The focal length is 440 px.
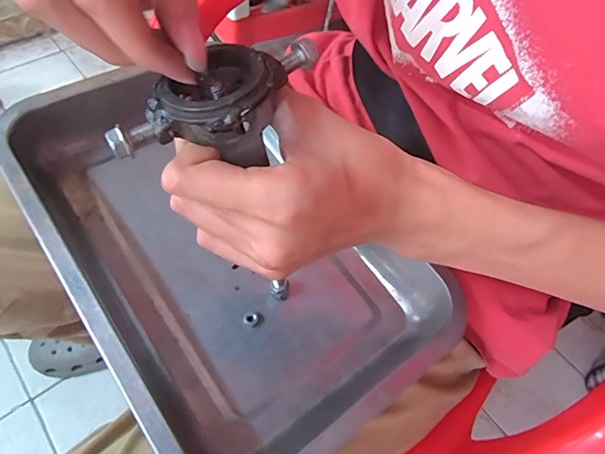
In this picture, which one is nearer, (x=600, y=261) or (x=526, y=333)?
(x=600, y=261)

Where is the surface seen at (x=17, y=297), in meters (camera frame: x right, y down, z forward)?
(-0.231, 0.057, 0.360)

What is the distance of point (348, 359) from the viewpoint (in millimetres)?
305

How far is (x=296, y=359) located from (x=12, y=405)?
0.710 m

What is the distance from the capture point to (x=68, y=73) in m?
1.205

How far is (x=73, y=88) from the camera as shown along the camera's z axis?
32.7cm

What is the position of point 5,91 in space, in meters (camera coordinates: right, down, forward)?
(-0.780, -0.356, 1.161)

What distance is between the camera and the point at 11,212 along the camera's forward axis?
32.9cm

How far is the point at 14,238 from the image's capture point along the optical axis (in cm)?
33.0

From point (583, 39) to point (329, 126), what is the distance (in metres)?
0.115

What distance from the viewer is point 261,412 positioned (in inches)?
11.00

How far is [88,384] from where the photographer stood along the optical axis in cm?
79.9

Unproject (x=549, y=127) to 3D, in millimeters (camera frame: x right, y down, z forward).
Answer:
(132, -53, 235)

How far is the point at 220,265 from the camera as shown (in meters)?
0.326

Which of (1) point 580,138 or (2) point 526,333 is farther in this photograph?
(2) point 526,333

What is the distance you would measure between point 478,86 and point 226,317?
0.216m

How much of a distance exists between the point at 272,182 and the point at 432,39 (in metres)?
0.162

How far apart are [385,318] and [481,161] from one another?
13.0 centimetres

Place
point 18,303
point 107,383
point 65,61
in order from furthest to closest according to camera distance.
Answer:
1. point 65,61
2. point 107,383
3. point 18,303

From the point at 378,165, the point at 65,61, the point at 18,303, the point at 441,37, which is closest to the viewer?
the point at 378,165

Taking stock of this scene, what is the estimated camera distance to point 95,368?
78.5cm

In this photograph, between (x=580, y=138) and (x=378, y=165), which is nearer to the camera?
(x=378, y=165)

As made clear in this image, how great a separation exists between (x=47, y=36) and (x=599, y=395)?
4.733ft
